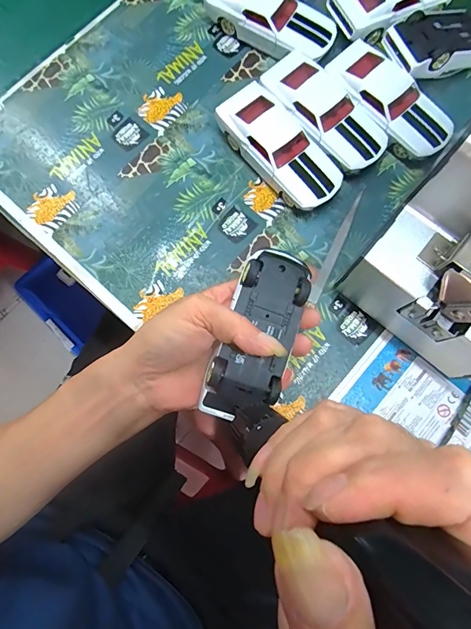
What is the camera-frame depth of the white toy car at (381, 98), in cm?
35.1
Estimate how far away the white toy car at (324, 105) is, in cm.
35.3
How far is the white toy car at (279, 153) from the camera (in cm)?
34.7
